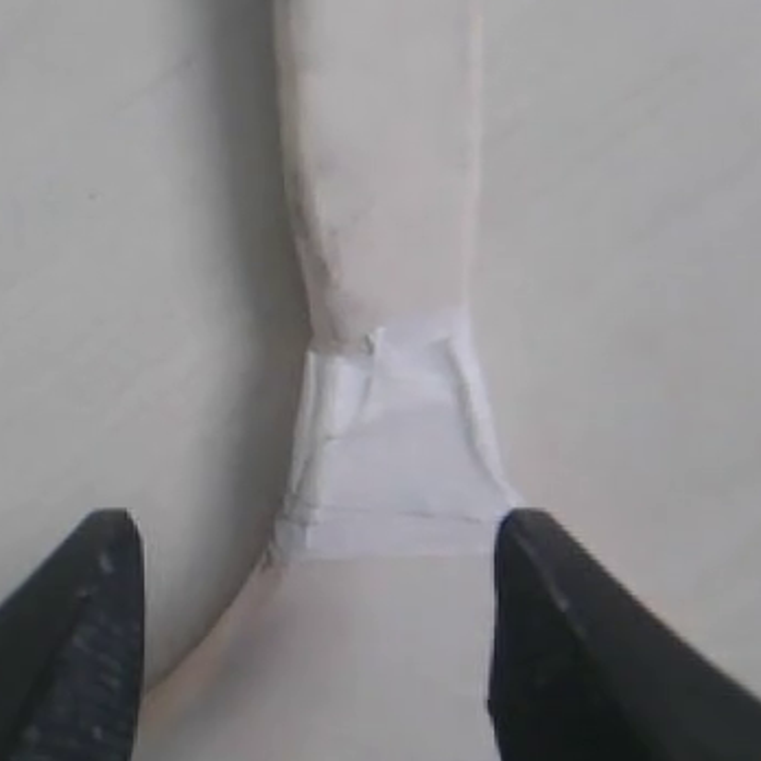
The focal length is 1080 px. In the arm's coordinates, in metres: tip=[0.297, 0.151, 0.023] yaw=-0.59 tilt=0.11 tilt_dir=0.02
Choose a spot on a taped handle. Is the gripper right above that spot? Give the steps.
Taped handle: pixel (372, 136)
Where the gripper would land: (305, 485)
Error right in the image ~ 0.007 m
Error up in the image ~ 0.047 m
Image right, in the arm's axes = (cos(yaw), sin(yaw)) = (cos(-0.59), sin(-0.59)) = (0.831, -0.556)
Image up, in the arm's axes = (-sin(yaw), cos(yaw)) = (0.556, 0.831)
Move = error right * image right + error up * image up = 0.007 * (0.831, -0.556) + 0.047 * (0.556, 0.831) = (0.032, 0.035) m
New position = tip + move = (0.297, 0.151) + (0.032, 0.035) = (0.329, 0.186) m
Length of the move = sqrt(0.032**2 + 0.035**2) = 0.047 m
Lined up (within 0.02 m)? 0.047 >= 0.02, so no
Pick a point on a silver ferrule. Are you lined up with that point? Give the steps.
Silver ferrule: pixel (401, 442)
Where the gripper would land: (305, 485)
Error right in the image ~ 0.012 m
Error up in the image ~ 0.006 m
Image right, in the arm's axes = (cos(yaw), sin(yaw)) = (cos(-0.59), sin(-0.59)) = (0.831, -0.556)
Image up, in the arm's axes = (-sin(yaw), cos(yaw)) = (0.556, 0.831)
Move = error right * image right + error up * image up = 0.012 * (0.831, -0.556) + 0.006 * (0.556, 0.831) = (0.013, -0.002) m
New position = tip + move = (0.297, 0.151) + (0.013, -0.002) = (0.310, 0.149) m
Length of the move = sqrt(0.013**2 + (-0.002)**2) = 0.013 m
Lined up (within 0.02 m)? 0.013 < 0.02, so yes
